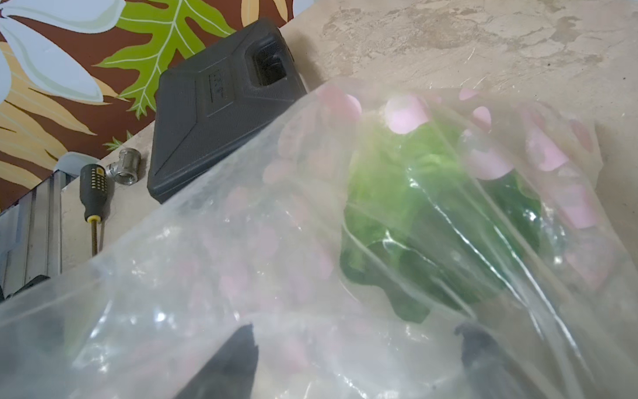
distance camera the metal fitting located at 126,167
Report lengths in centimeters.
Maybe 44.4 centimeters.
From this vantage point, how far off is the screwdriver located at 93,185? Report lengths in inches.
17.6 inches from the camera.
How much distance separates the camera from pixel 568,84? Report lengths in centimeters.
The depth is 26.1 centimeters.
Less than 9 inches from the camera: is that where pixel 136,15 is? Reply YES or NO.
NO
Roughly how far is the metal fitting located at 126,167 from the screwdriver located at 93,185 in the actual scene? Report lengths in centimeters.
About 4.8 centimeters, straight-line.
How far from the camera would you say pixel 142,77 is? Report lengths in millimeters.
Looks like 523 millimeters.
